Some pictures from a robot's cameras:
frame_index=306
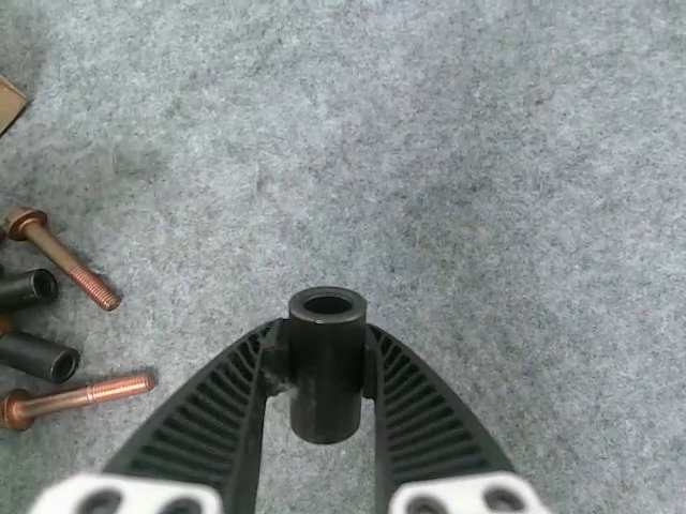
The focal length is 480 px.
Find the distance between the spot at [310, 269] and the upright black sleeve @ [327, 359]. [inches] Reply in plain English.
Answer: About 5.0 inches, straight-line.
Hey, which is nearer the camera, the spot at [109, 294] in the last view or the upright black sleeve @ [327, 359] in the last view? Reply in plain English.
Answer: It looks like the upright black sleeve @ [327, 359] in the last view is nearer.
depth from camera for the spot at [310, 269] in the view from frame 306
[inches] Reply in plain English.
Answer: 9.6 inches.
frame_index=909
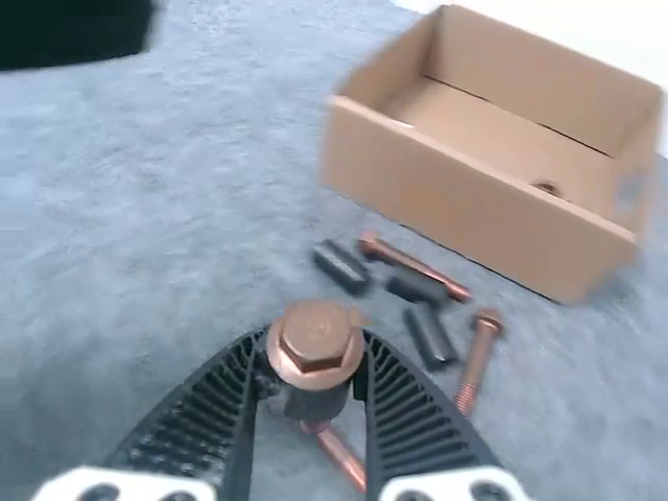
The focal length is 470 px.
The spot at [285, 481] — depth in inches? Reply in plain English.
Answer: Roughly 8.3 inches from the viewpoint.
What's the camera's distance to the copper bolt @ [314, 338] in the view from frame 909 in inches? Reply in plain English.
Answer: The camera is 4.2 inches from the copper bolt @ [314, 338] in the view from frame 909.
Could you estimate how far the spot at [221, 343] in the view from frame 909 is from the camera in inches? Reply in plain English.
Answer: The spot at [221, 343] in the view from frame 909 sits about 9.7 inches away.
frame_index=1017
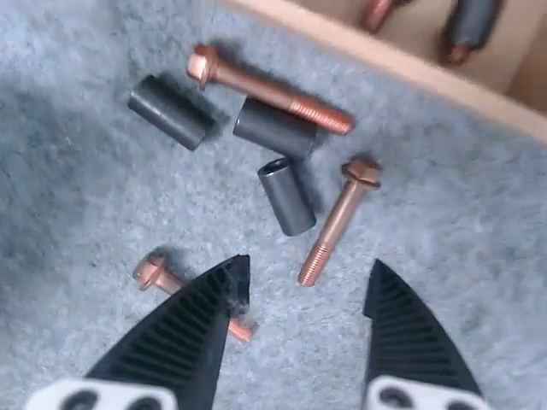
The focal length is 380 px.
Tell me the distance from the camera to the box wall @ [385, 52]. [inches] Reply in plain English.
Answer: Approximately 4.2 inches.
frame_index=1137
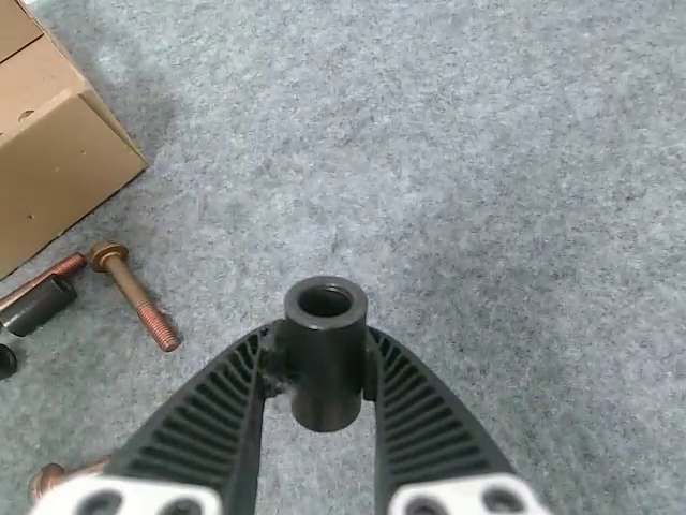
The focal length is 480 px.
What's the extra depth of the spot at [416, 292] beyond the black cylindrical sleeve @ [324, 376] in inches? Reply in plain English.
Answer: I'd say 5.3 inches.
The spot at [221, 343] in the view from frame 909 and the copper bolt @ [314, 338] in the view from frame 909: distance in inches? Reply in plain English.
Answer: ~6.0 inches
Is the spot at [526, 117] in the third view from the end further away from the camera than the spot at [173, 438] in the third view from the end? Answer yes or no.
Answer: Yes.
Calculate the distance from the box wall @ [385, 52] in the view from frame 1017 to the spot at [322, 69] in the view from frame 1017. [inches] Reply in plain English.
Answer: It comes to 2.7 inches.
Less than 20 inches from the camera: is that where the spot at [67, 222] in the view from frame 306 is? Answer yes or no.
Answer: Yes.
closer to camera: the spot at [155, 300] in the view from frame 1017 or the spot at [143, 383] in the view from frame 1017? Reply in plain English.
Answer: I'd say the spot at [143, 383] in the view from frame 1017.
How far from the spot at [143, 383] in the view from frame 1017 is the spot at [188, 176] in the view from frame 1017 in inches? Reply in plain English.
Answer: That's roughly 4.9 inches.
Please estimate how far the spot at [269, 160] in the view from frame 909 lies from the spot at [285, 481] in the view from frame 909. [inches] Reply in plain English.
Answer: About 8.2 inches.
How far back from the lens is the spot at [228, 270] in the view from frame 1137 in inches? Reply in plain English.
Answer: That's 10.4 inches.
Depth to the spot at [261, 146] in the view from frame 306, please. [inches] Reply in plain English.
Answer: Close to 10.2 inches.
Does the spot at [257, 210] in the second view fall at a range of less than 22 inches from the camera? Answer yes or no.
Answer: Yes.
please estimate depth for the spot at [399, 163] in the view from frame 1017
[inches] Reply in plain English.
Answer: Roughly 7.4 inches.
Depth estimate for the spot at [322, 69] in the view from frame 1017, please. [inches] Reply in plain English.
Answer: About 6.8 inches.
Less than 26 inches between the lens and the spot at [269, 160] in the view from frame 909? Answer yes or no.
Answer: Yes.
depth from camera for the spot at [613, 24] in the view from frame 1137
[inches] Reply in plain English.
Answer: About 11.3 inches.
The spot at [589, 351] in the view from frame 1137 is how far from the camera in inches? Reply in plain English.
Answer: The camera is 8.4 inches from the spot at [589, 351] in the view from frame 1137.
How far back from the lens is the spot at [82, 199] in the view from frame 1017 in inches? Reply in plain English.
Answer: Its depth is about 7.6 inches.
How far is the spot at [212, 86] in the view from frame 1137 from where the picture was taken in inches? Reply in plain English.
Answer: It's about 12.8 inches away.
